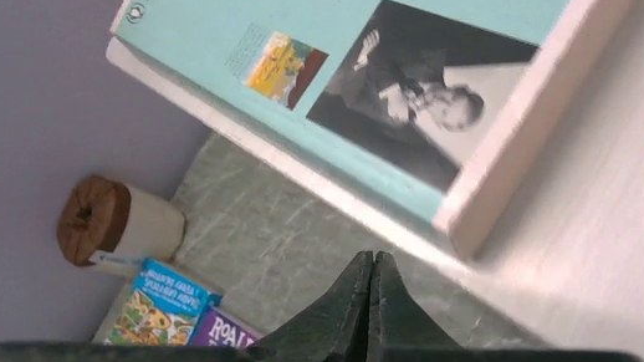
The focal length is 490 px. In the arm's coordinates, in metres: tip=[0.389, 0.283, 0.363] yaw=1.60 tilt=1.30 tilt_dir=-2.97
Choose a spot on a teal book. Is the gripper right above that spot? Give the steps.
Teal book: pixel (394, 41)
Spot straight below the gripper: (374, 264)
Offset right in the image ≈ 0.020 m
Offset up in the image ≈ 0.057 m
Image right, in the arm's axes = (cos(yaw), sin(yaw)) = (cos(1.60), sin(1.60)) = (-0.029, 1.000)
Image up, in the arm's axes = (-sin(yaw), cos(yaw)) = (-1.000, -0.029)
Move = offset right * image right + offset up * image up = 0.020 * (-0.029, 1.000) + 0.057 * (-1.000, -0.029) = (-0.058, 0.018) m
New position = tip + move = (0.389, 0.283) + (-0.058, 0.018) = (0.331, 0.301) m
Length of the move = sqrt((-0.058)^2 + 0.018^2) = 0.061 m
Lined up (within 0.02 m)? 0.061 >= 0.02, so no
